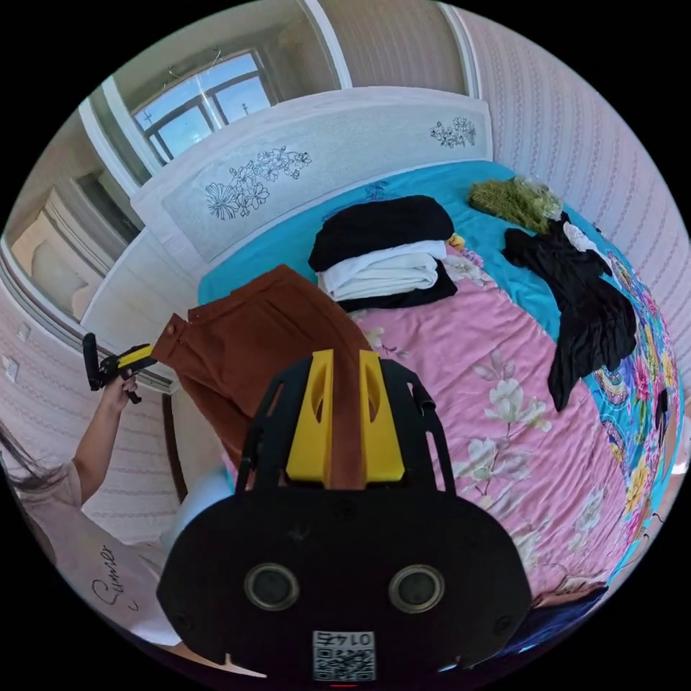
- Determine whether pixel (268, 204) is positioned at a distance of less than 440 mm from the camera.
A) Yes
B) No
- B
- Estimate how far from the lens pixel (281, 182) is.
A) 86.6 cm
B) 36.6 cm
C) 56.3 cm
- C
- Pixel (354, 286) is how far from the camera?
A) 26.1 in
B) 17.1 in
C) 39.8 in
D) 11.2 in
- B
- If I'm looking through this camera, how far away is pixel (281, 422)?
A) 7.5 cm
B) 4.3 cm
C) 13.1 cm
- A
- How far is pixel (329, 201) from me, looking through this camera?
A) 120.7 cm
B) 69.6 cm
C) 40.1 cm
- B
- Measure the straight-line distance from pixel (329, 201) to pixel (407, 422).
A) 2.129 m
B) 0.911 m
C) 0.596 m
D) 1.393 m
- B
